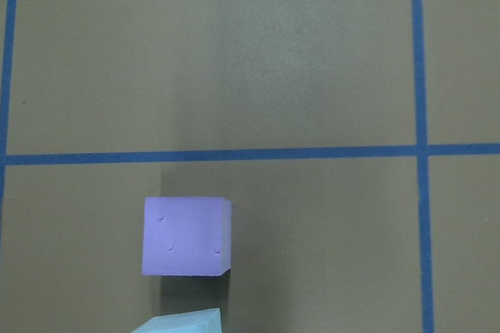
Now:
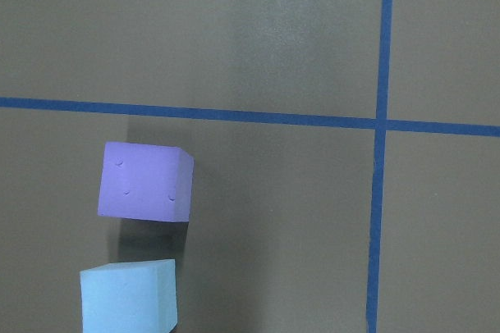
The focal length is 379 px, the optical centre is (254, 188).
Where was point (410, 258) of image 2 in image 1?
[466, 289]
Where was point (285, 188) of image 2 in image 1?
[328, 225]
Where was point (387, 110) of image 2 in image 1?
[427, 135]
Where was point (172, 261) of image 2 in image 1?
[217, 310]
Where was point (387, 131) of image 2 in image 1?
[430, 157]
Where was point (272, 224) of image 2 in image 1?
[318, 263]
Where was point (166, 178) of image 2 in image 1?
[209, 231]
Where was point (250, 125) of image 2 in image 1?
[286, 162]
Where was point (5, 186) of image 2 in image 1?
[42, 244]
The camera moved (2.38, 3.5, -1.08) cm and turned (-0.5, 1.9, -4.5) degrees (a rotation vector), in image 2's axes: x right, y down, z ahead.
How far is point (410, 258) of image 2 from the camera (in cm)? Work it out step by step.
Same point in image 1: (466, 289)
Lens distortion: small
Without the rotation = (466, 289) rotated by (0.5, -1.9, 4.5) degrees = (441, 299)
Shift in y = 299 - 258 = 41 px
Pixels from centre = 299 - 188 = 111 px
Depth = (focal length · move down - pixels from centre · move ahead) / shift = (379 · 3.5 - 111 · (-1.08)) / 41 = (1326.5 - (-119.88)) / 41 = 1446.38 / 41 = 35.3 cm
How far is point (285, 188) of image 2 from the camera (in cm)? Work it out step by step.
Same point in image 1: (328, 225)
Lens distortion: small
Without the rotation = (328, 225) rotated by (0.5, -1.9, 4.5) degrees = (312, 227)
Shift in y = 227 - 188 = 39 px
Pixels from centre = 227 - 188 = 39 px
Depth = (focal length · move down - pixels from centre · move ahead) / shift = (379 · 3.5 - 39 · (-1.08)) / 39 = (1326.5 - (-42.12)) / 39 = 1368.62 / 39 = 35.1 cm
